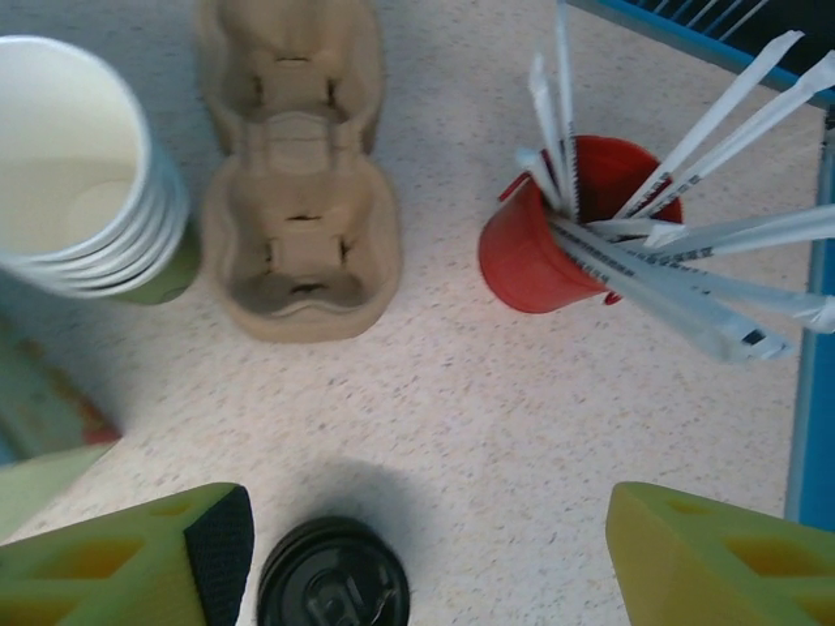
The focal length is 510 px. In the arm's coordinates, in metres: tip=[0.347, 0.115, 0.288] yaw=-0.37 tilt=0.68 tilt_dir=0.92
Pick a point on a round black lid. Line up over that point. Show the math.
Round black lid: pixel (332, 574)
Where the gripper would land: (338, 438)
Offset right in the picture ≈ -0.005 m
Offset up in the picture ≈ -0.079 m
Picture right, in the arm's axes = (cos(yaw), sin(yaw)) = (cos(-0.37), sin(-0.37)) = (0.932, -0.362)
Picture up, in the arm's axes = (-sin(yaw), cos(yaw)) = (0.362, 0.932)
Move = offset right × picture right + offset up × picture up = -0.005 × (0.932, -0.362) + (-0.079) × (0.362, 0.932) = (-0.033, -0.072) m
Goal = tip + move = (0.347, 0.115) + (-0.033, -0.072) = (0.314, 0.043) m
Distance to move = √((-0.033)² + (-0.072)²) = 0.079 m
Lined up already (within 0.02 m)? 0.079 ≥ 0.02, so no
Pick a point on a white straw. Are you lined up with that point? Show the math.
White straw: pixel (775, 51)
Where the gripper would land: (338, 438)
Offset right in the picture ≈ 0.199 m
Offset up in the picture ≈ 0.192 m
Picture right, in the arm's axes = (cos(yaw), sin(yaw)) = (cos(-0.37), sin(-0.37)) = (0.932, -0.362)
Picture up, in the arm's axes = (-sin(yaw), cos(yaw)) = (0.362, 0.932)
Move = offset right × picture right + offset up × picture up = 0.199 × (0.932, -0.362) + 0.192 × (0.362, 0.932) = (0.255, 0.107) m
Goal = tip + move = (0.347, 0.115) + (0.255, 0.107) = (0.602, 0.222) m
Distance to move = √(0.255² + 0.107²) = 0.277 m
Lined up (within 0.02 m)? 0.277 ≥ 0.02, so no
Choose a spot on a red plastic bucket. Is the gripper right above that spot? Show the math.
Red plastic bucket: pixel (526, 268)
Where the gripper would land: (338, 438)
Offset right in the picture ≈ 0.115 m
Offset up in the picture ≈ 0.110 m
Picture right, in the arm's axes = (cos(yaw), sin(yaw)) = (cos(-0.37), sin(-0.37)) = (0.932, -0.362)
Picture up, in the arm's axes = (-sin(yaw), cos(yaw)) = (0.362, 0.932)
Move = offset right × picture right + offset up × picture up = 0.115 × (0.932, -0.362) + 0.110 × (0.362, 0.932) = (0.147, 0.061) m
Goal = tip + move = (0.347, 0.115) + (0.147, 0.061) = (0.494, 0.176) m
Distance to move = √(0.147² + 0.061²) = 0.159 m
Lined up (within 0.02 m)? 0.159 ≥ 0.02, so no
